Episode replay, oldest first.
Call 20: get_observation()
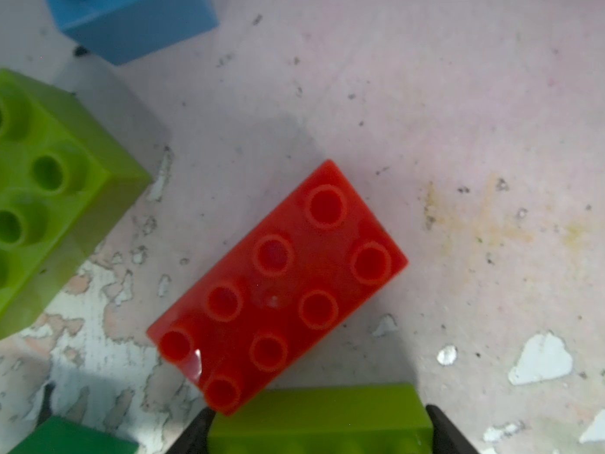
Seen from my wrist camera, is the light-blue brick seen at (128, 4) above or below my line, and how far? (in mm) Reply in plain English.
In the gripper frame, the vertical correction needed to align with the light-blue brick seen at (128, 4) is 102 millimeters up.
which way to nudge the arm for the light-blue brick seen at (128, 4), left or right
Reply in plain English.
The light-blue brick seen at (128, 4) is positioned to the gripper's left.
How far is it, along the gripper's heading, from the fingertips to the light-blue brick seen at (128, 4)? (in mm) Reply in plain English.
The remaining forward travel before the fingers are even with the light-blue brick seen at (128, 4) is 14 millimeters.
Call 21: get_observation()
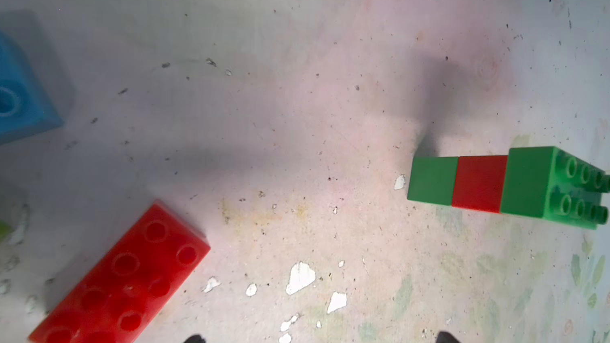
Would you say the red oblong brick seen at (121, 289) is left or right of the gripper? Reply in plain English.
The red oblong brick seen at (121, 289) is positioned to the gripper's left.
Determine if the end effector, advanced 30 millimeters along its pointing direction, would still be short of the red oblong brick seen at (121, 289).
No
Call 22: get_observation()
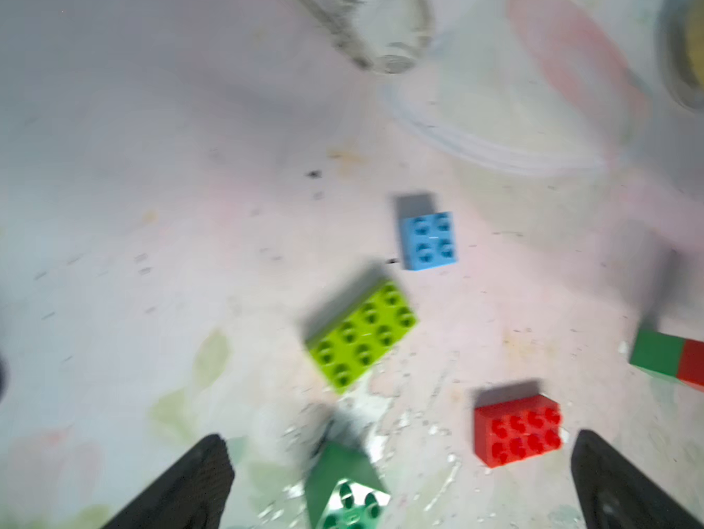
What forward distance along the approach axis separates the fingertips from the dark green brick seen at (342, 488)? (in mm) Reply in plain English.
The dark green brick seen at (342, 488) lies ahead of the gripper tips, along the gripper axis, by 50 millimeters.
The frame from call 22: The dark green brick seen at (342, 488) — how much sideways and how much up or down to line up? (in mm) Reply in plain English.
Before approaching the dark green brick seen at (342, 488), the arm must first move 30 millimeters to the left and 110 millimeters down.
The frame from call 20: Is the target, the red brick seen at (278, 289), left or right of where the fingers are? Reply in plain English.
Relative to the end effector, the red brick seen at (278, 289) falls on the left.
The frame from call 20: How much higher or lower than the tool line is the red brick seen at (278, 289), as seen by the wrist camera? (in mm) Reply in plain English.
The gripper-frame vertical offset from the gripper line to the red brick seen at (278, 289) comes out to 47 millimeters up.
